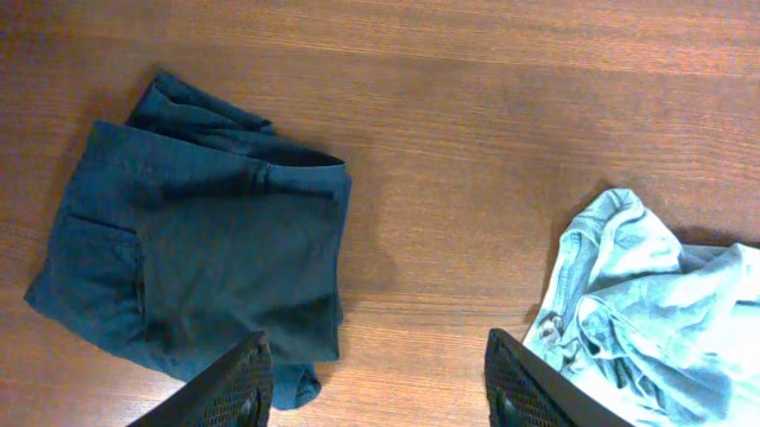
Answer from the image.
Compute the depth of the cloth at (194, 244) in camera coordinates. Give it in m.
0.318m.

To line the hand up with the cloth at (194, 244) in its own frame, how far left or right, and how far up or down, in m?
0.154m to the left, 0.091m down.

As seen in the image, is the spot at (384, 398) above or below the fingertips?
Below.

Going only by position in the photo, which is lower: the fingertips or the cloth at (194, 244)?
The fingertips.

